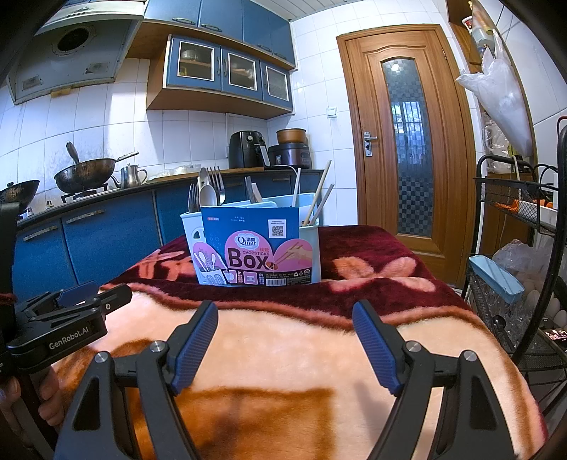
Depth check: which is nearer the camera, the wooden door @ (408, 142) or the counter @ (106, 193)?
The counter.
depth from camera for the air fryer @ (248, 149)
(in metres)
Roughly 1.242 m.
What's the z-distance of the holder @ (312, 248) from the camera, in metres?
Roughly 0.269 m.
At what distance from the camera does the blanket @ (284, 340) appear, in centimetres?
Roughly 18.2 cm.
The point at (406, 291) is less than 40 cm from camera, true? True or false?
True.
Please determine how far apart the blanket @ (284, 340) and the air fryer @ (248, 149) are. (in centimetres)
Roughly 128.0 cm.
